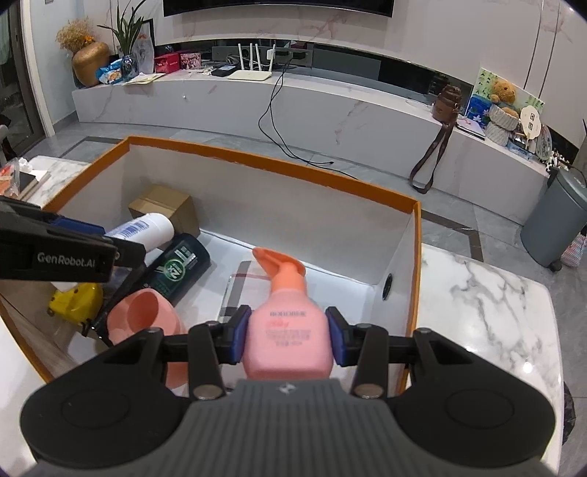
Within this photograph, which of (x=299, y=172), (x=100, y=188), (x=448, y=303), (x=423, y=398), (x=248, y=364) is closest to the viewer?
(x=423, y=398)

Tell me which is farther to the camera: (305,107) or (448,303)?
(305,107)

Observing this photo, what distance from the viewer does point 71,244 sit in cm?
9.9

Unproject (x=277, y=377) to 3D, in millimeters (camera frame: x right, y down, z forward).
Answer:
(-4, 52, 101)

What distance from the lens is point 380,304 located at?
8.61 inches

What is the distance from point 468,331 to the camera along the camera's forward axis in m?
0.23

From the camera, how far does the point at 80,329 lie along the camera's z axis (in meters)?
0.21

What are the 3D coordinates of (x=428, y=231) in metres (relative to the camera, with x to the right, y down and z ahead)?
(0.508, -0.058, 0.911)

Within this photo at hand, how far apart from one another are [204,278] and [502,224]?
1286 mm

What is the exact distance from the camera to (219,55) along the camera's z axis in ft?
3.92

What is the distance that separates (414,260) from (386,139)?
1045 mm

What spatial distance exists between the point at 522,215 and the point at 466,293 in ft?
3.78

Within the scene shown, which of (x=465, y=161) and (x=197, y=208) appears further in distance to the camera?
(x=465, y=161)

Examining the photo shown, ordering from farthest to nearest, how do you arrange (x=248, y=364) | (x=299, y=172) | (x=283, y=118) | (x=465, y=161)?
(x=283, y=118) → (x=465, y=161) → (x=299, y=172) → (x=248, y=364)

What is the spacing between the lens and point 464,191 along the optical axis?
40.65 inches

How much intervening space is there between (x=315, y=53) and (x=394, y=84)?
418 mm

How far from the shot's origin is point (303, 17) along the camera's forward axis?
0.94 m

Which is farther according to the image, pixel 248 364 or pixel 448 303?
pixel 448 303

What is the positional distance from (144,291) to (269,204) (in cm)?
12.6

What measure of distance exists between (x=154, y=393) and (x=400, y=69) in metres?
1.43

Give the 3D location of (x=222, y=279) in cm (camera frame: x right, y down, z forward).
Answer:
(-6.5, 3.1, 26.4)

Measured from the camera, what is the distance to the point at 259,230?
10.49 inches

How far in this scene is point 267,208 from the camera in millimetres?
242
